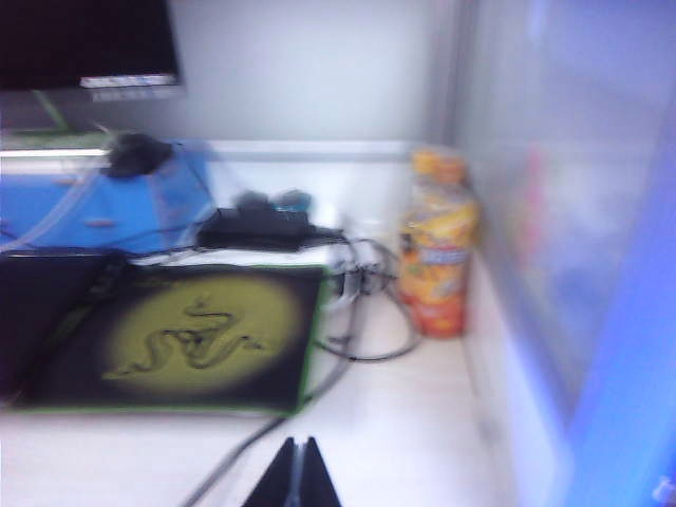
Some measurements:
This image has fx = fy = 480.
the spot at (365, 131) ↔ the spot at (363, 430) distance (centimetres):
51.2
point-to-point distance the spot at (96, 293)–the spot at (106, 143) (centimetres):
24.9
the spot at (363, 430) camera range (centimetres):
48.4
dist the spot at (326, 193) to the spot at (308, 38) (centimetres):
24.9
distance camera to the spot at (106, 143) (centimetres):
70.1
the spot at (142, 437) distance from viewpoint (centimetres):
47.4
